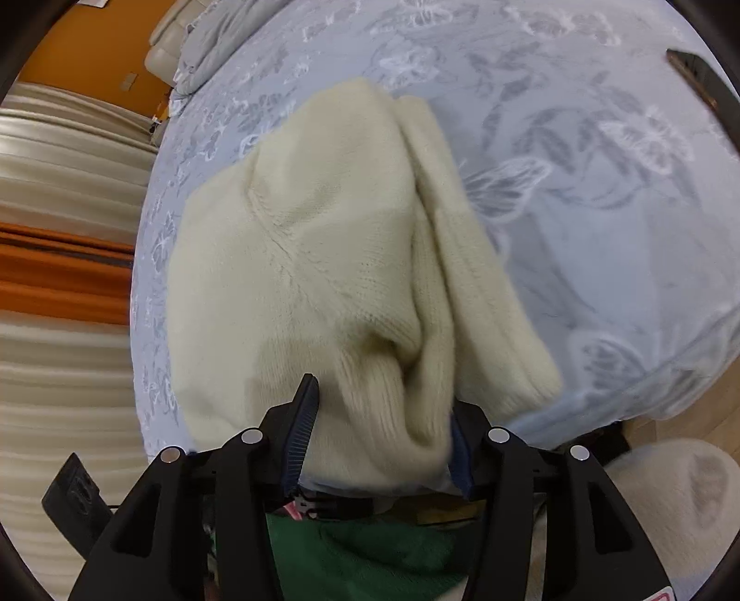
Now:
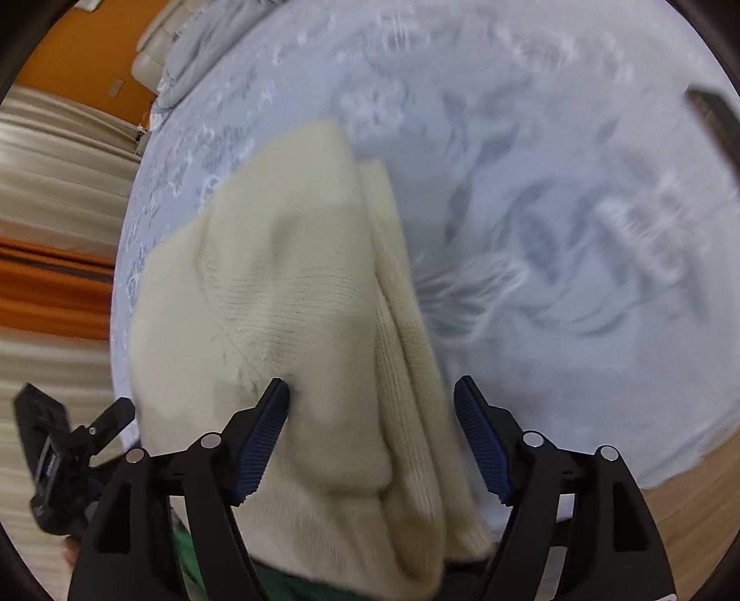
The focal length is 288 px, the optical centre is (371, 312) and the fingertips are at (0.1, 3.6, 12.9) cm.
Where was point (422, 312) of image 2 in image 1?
[471, 201]
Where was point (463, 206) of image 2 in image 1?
[494, 126]
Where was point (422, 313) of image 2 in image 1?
[471, 201]
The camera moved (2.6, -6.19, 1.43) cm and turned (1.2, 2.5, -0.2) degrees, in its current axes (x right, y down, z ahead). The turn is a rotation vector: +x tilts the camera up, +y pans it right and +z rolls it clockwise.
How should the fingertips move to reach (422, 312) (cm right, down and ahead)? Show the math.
In image 1: (471, 201)
Lens distortion: too large to triangulate
Depth ~ 14.0 cm
Right of the camera = (x - centre x) * depth / focal length = (422 - 371) * 14.0 / 288 = 2.5 cm
Down from the camera = (y - centre y) * depth / focal length = (312 - 312) * 14.0 / 288 = 0.0 cm
From the fingertips = (right, down, depth) - fingertips = (2.5, 0.0, 14.0) - (0.1, 3.6, 12.9) = (2.4, -3.6, 1.1) cm
Between the fingers? no
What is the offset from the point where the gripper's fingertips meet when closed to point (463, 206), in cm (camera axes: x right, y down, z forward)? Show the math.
In image 1: (494, 126)
Lens distortion: too large to triangulate
Depth ~ 13.6 cm
Right of the camera ~ 4.7 cm
Down from the camera ~ -5.4 cm
From the fingertips = (right, down, depth) - fingertips = (4.7, -5.4, 13.6) - (0.1, 3.6, 12.9) = (4.6, -9.0, 0.7) cm
Between the fingers? no
